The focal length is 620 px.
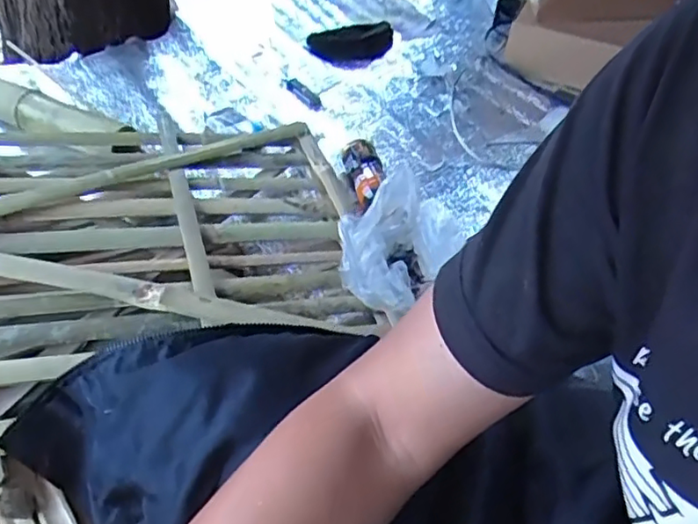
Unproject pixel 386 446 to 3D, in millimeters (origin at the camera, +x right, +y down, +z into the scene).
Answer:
(21, 102, 346)

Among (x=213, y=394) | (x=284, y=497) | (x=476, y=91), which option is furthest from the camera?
(x=476, y=91)

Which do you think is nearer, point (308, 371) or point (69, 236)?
point (308, 371)

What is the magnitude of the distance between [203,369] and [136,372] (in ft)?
0.197

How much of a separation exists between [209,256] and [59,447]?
270 mm

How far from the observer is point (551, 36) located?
114.4 centimetres

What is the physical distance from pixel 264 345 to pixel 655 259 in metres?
0.317

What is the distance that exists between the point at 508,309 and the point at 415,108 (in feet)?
2.785

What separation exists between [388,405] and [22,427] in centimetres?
34.5

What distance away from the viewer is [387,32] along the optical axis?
126.2cm

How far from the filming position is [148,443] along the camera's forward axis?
467 mm

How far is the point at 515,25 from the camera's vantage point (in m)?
1.144

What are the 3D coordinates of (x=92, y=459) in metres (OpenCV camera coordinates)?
(-0.207, 0.160, 0.505)

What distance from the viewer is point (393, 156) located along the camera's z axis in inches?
39.06

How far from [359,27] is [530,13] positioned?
343mm

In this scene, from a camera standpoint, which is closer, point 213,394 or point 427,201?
point 213,394

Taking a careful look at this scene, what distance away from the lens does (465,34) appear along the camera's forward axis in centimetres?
131.3

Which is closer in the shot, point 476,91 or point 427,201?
point 427,201

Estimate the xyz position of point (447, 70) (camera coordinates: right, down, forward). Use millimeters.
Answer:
(192, -372, 1213)

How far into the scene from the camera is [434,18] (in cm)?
134.6

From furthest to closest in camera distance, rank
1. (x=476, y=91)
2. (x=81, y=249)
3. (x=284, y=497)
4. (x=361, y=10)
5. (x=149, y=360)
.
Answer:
(x=361, y=10) > (x=476, y=91) > (x=81, y=249) > (x=149, y=360) > (x=284, y=497)

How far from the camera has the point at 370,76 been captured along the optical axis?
115.3 centimetres

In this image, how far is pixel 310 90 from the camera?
3.598ft
